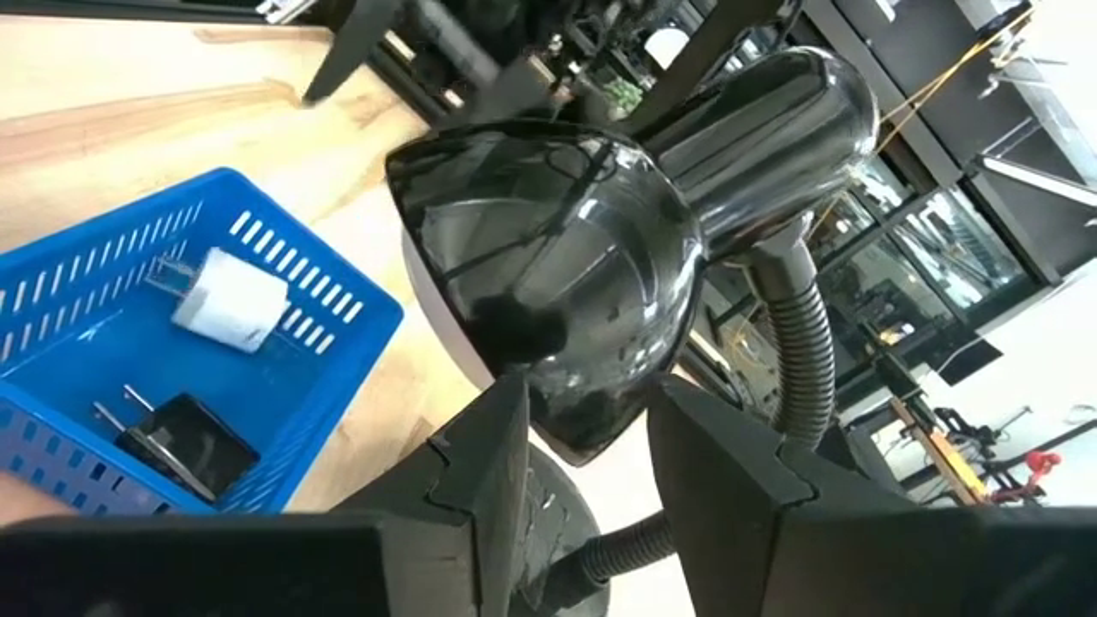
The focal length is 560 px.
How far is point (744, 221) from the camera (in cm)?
21.0
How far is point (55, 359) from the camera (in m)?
0.215
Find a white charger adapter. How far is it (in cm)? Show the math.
Position in the image: (228, 300)
Endpoints: (216, 340), (253, 266)
Size in the image = sqrt((253 - 216)^2 + (340 - 266)^2) = 83 px
True size: about 3.9 cm
Distance = focal length * true size / size in the image = 560 * 3.9 / 83 = 26.3 cm
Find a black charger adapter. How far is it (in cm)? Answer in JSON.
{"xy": [177, 441], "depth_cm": 21.9}
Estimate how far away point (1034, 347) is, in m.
3.803
